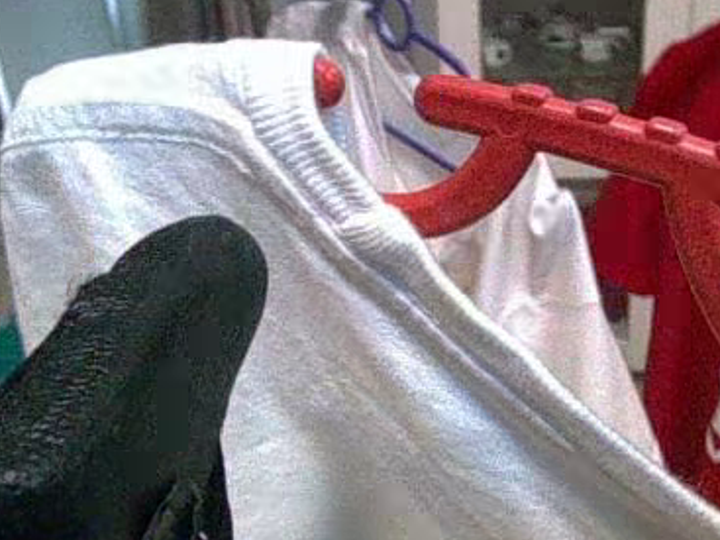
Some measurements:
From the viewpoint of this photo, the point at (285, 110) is 14 centimeters away.
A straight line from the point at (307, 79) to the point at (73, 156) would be 4 centimeters long.
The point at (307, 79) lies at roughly 14 centimeters from the camera.
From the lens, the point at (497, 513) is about 15 centimeters away.
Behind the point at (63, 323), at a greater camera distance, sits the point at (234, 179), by 6 centimeters.
